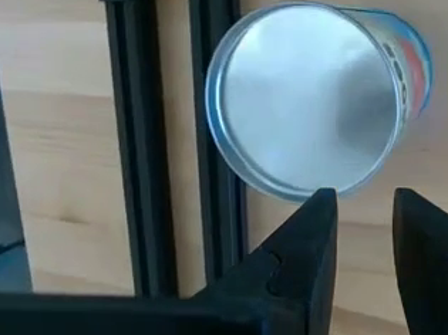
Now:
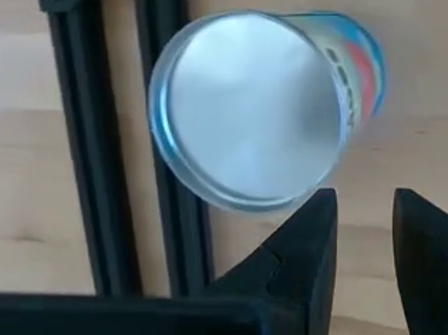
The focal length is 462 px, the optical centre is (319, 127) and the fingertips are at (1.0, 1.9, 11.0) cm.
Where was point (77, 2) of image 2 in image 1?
out of view
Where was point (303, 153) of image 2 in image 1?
[353, 147]
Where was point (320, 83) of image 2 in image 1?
[376, 77]
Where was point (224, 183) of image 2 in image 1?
[271, 173]
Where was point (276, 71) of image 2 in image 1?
[330, 63]
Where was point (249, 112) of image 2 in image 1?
[302, 103]
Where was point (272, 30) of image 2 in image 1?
[331, 22]
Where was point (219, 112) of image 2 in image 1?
[272, 101]
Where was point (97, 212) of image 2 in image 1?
[139, 196]
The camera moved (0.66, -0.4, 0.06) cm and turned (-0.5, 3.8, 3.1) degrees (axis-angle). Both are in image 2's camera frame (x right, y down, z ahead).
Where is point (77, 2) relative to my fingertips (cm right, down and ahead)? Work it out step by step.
Same point in image 1: out of view, so can't triangulate
Depth ≈ 24.2 cm
Right of the camera ≈ -12.8 cm
Down from the camera ≈ -6.7 cm
From the fingertips = (right, down, depth) - fingertips = (-12.8, -6.7, 24.2) - (1.0, 1.9, 11.0) = (-13.8, -8.6, 13.2) cm
Between the fingers? no
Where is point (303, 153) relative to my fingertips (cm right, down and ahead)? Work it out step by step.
Same point in image 1: (353, 147)
Lens distortion: small
Corrected for the turn = (353, 147) rotated by (0.5, -3.8, -3.1) degrees = (323, 142)
Shift in x = 323 - 303 = 20 px
Pixels from centre = 323 - 319 = 4 px
Depth = (focal length · move right - pixels from centre · move ahead) / shift = (462 · 0.66 - 4 · 0.06) / 20 = (304.92 - 0.24) / 20 = 304.68 / 20 = 15.2 cm
Right of the camera = (x - centre x) · depth / focal length = (303 - 319) · 15.2 / 462 = -0.5 cm
Down from the camera = (y - centre y) · depth / focal length = (153 - 127) · 15.2 / 462 = 0.9 cm
From the fingertips = (right, down, depth) - fingertips = (-0.5, 0.9, 15.2) - (1.0, 1.9, 11.0) = (-1.5, -1.0, 4.2) cm
Between the fingers? no
